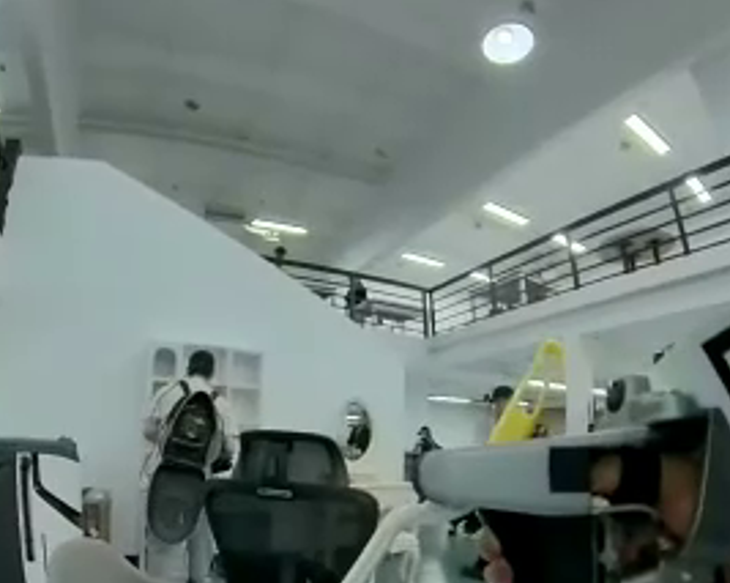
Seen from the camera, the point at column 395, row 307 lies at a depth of 6.90 metres.
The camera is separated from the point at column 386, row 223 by 8.41 metres.
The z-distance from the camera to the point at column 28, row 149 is 4.90 metres.
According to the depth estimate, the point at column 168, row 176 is 7.03 metres from the camera.
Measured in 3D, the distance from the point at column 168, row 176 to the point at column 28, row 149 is 2.50 metres.
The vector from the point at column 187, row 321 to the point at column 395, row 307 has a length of 4.15 metres.
